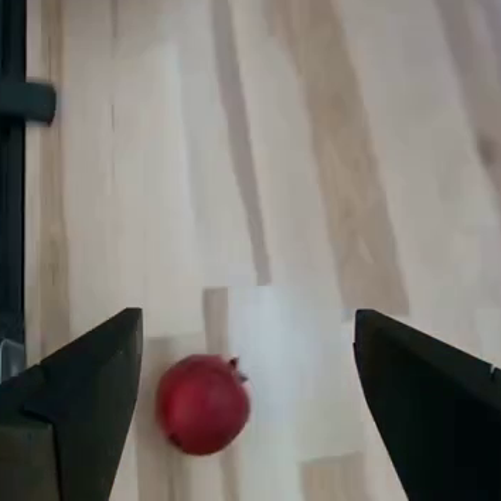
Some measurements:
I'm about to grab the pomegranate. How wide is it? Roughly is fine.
0.05 m.

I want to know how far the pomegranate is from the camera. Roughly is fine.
0.21 m.

